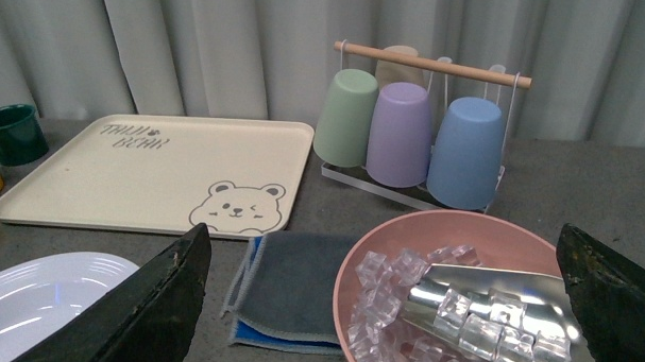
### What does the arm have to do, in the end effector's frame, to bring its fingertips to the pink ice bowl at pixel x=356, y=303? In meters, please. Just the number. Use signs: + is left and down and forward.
(-0.004, 0.213, 0.152)

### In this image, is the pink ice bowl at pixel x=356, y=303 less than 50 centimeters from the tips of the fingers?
yep

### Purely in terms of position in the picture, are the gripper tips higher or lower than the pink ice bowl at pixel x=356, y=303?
higher

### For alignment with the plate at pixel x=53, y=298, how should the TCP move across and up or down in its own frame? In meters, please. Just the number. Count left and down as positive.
(0.289, 0.269)

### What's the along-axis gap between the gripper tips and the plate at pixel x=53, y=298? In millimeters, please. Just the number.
199

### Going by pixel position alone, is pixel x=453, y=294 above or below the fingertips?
below

